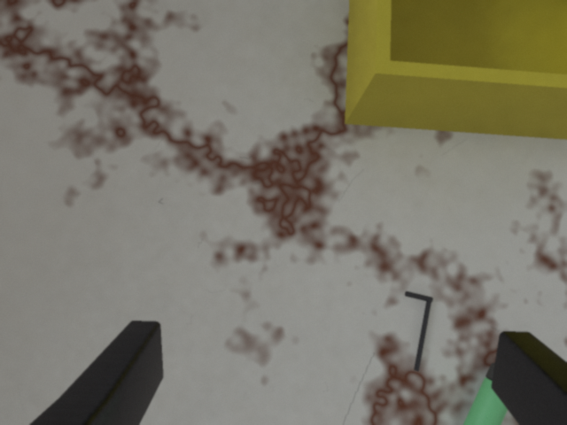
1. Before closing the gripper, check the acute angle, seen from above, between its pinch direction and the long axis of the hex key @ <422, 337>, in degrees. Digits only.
78
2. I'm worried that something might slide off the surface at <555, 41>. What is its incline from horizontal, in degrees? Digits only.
0
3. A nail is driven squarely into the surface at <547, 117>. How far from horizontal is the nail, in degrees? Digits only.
0
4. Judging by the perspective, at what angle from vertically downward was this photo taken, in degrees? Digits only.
8
